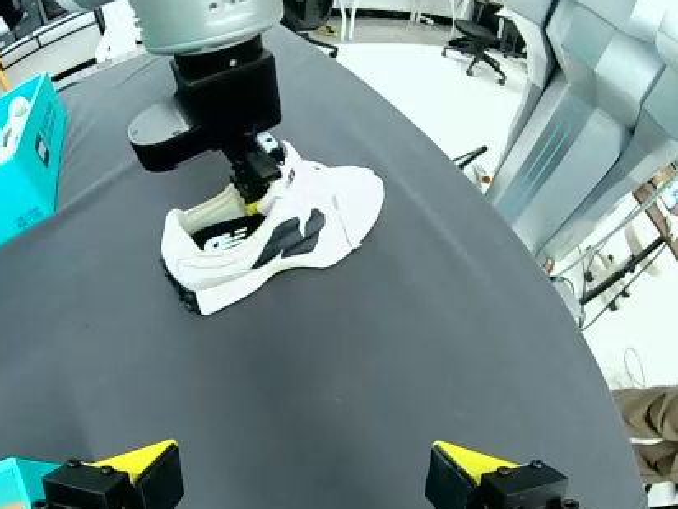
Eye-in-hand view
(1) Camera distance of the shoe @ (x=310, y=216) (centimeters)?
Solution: 37.9 centimeters
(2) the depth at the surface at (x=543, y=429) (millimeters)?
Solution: 346 millimeters
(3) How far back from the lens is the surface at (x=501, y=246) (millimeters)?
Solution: 499 millimeters
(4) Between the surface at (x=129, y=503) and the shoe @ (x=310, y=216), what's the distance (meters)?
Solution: 0.339 meters
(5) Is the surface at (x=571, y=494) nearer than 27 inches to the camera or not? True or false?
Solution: true
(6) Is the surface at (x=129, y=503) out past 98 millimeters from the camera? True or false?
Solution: false
